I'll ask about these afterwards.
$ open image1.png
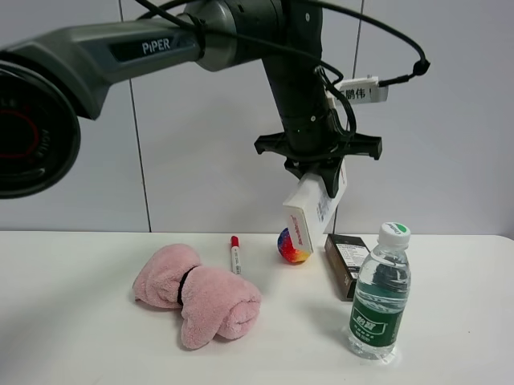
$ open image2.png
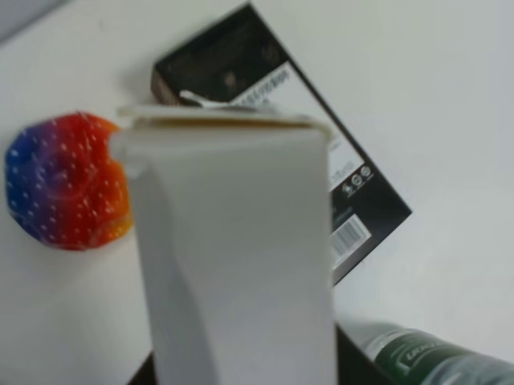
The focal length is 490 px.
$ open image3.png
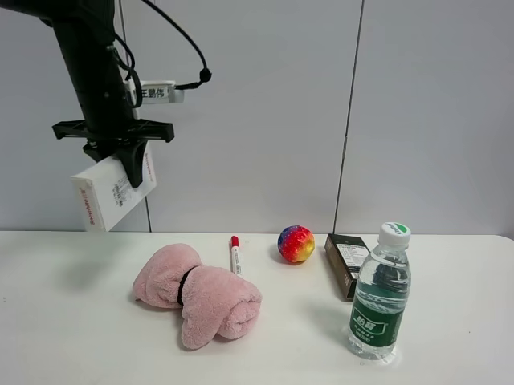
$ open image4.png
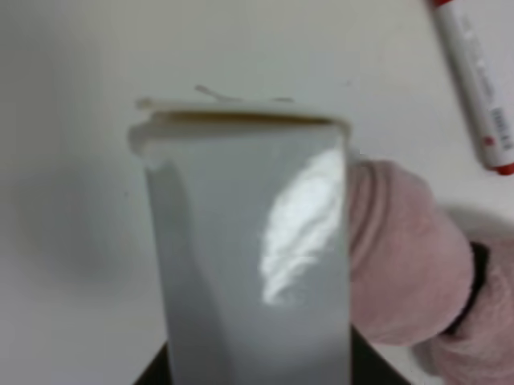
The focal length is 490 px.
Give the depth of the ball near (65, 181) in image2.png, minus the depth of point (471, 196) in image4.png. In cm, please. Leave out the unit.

-10

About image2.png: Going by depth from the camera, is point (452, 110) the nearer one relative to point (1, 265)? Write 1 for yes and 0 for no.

0

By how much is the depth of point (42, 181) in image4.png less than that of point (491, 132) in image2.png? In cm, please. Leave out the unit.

4

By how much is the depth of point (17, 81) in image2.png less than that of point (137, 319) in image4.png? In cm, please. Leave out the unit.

4

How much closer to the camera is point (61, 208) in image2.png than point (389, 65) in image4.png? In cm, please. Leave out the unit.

8

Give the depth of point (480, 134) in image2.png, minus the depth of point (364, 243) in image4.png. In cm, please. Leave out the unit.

10

